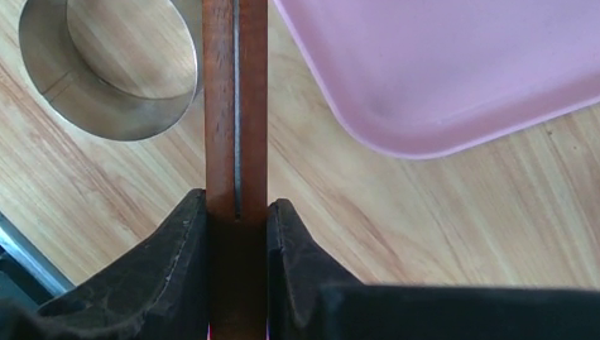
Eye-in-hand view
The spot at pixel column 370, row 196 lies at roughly 0.25m from the camera.
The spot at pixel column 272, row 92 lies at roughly 0.22m from the camera.
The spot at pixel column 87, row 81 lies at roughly 0.22m from the camera.
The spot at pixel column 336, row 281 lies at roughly 0.09m from the camera.
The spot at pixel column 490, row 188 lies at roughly 0.24m from the camera.
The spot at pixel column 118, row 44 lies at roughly 0.22m from the camera.
